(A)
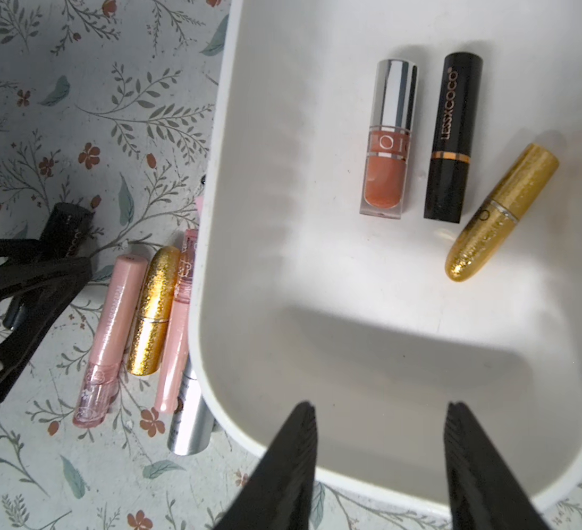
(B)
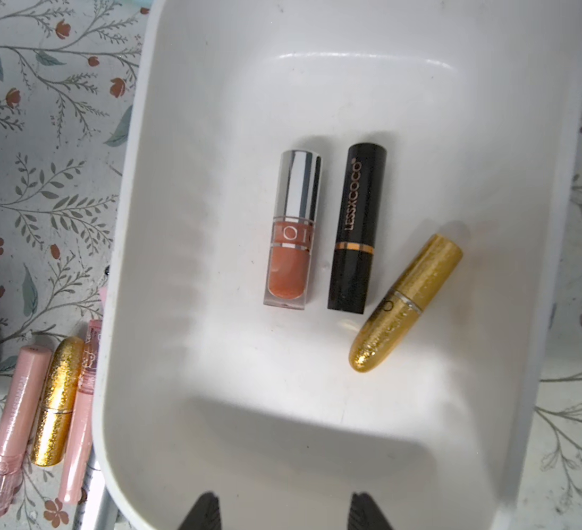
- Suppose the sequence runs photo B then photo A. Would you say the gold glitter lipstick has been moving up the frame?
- Yes
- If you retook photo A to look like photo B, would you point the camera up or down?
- Up
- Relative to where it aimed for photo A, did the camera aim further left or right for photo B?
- Right
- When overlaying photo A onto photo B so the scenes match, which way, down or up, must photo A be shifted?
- Down
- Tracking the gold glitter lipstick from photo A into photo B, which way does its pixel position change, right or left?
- Left
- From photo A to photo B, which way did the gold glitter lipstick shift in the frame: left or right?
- Left
